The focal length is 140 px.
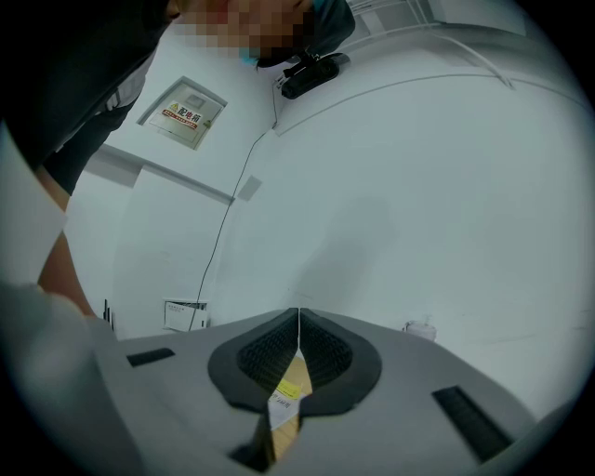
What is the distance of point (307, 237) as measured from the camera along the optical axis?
0.60 meters

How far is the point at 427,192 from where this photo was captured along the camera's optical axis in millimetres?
339

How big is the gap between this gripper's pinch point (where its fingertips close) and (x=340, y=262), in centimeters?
40.4

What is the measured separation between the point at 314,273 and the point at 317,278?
0.02 metres

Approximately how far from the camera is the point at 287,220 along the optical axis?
0.70 meters

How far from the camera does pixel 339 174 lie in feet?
1.88

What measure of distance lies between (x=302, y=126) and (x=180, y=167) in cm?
88.3

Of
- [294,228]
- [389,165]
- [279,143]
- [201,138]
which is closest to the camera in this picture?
[389,165]

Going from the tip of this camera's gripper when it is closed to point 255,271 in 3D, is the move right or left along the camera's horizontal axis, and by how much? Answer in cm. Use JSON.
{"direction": "left", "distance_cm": 24.4}

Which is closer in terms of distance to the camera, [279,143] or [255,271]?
[255,271]

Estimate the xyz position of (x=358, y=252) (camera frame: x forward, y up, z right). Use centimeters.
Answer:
(44.8, -5.0, 19.8)

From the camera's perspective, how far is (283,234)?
2.298 feet

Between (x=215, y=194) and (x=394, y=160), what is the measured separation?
3.552 feet

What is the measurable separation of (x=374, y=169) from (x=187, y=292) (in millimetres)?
1263

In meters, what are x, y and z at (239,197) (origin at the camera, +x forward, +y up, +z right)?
(1.003, 0.306, -0.457)

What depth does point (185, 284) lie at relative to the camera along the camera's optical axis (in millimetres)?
765

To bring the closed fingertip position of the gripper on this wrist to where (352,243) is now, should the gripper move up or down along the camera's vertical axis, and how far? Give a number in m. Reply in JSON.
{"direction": "up", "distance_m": 0.033}

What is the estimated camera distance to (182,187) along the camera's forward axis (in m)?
0.74

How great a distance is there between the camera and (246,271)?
2.698 ft

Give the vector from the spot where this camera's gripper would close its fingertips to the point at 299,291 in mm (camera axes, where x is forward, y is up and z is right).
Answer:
(448, -169, 9)

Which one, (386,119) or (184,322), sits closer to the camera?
(386,119)

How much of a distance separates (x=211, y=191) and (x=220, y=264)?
1.748 ft

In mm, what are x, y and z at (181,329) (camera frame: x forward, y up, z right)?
(663, -610, -777)

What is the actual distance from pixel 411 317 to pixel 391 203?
0.35 m

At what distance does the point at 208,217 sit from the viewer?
887 mm

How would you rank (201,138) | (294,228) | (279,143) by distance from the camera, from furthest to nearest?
(279,143) > (201,138) > (294,228)

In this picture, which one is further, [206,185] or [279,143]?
[279,143]
